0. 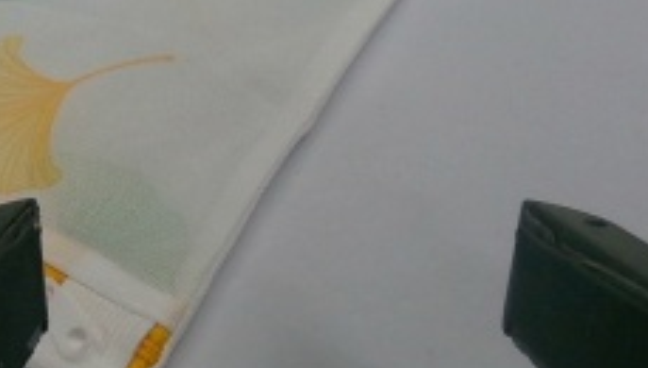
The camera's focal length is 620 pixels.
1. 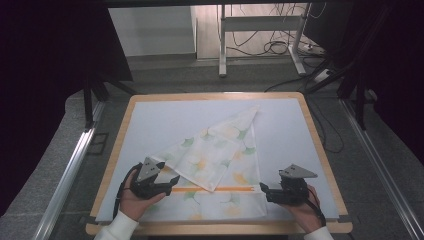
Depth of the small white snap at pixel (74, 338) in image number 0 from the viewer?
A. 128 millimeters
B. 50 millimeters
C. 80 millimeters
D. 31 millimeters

A. 128 millimeters

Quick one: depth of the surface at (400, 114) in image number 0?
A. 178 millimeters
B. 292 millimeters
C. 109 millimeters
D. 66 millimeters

A. 178 millimeters

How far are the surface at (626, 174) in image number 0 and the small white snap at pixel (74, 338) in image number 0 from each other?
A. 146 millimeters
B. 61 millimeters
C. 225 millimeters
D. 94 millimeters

A. 146 millimeters

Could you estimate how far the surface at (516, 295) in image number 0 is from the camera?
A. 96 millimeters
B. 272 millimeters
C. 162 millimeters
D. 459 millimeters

A. 96 millimeters

